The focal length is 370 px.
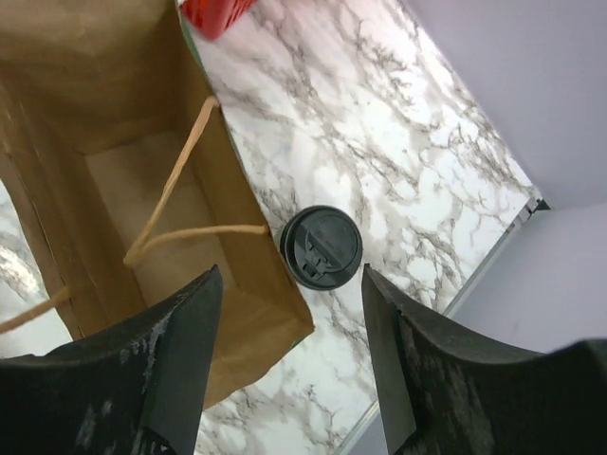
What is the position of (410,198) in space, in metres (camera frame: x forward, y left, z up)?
(0.560, -0.157, 0.047)

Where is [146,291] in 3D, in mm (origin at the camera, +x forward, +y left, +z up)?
(426, 183, -71)

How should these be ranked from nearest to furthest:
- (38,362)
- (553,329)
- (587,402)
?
(587,402)
(38,362)
(553,329)

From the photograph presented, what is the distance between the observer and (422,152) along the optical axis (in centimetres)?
57.2

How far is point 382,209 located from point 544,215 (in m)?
0.338

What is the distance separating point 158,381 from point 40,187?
0.149 m

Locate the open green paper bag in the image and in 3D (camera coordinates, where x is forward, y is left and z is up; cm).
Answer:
(114,180), at (42.1, 21.8, 5.6)

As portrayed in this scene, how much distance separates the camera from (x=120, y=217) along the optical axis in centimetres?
42.0

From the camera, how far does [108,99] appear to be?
0.290 m

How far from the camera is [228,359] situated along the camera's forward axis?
0.689 feet

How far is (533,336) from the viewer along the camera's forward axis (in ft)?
1.608

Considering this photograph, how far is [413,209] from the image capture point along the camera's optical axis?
0.561 m

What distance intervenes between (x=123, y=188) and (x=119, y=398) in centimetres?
40.4

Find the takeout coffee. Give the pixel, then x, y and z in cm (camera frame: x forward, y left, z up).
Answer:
[321,246], at (38.3, -1.6, -1.8)

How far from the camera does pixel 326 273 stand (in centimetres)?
38.0

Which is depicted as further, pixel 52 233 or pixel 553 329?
pixel 553 329

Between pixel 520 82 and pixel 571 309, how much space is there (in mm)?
329

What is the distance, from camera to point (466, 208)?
596 mm

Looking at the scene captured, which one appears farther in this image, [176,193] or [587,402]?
[176,193]
